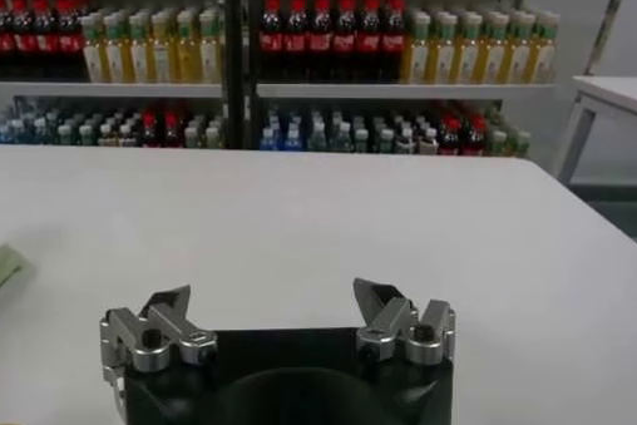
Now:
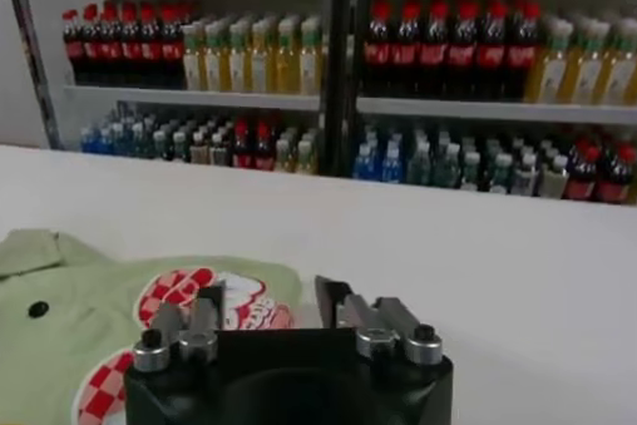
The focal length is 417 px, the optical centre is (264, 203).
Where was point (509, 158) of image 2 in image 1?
[392, 132]
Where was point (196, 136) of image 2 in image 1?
[103, 128]
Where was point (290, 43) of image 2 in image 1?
[190, 33]
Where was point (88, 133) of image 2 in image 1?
out of view
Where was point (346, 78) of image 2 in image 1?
[244, 66]
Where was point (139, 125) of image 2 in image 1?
[42, 121]
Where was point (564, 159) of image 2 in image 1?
[434, 131]
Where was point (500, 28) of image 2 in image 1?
[375, 18]
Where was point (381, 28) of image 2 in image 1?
[274, 18]
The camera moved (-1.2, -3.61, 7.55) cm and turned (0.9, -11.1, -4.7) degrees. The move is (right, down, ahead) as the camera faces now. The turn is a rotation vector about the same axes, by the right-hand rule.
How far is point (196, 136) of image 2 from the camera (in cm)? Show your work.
Match in image 1: (103, 128)
Lens distortion: small
Without the rotation = (103, 128) rotated by (-0.9, 11.1, 4.7) degrees = (197, 129)
Disparity in y = 129 - 136 = -7 px, too small to triangulate
Depth by eye ≈ 140.2 cm
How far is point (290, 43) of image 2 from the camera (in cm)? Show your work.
Match in image 1: (190, 33)
Lens distortion: small
Without the rotation = (190, 33) rotated by (-0.9, 11.1, 4.7) degrees = (285, 40)
Disparity in x = 285 - 290 = -5 px, too small to triangulate
Depth by eye ≈ 120.5 cm
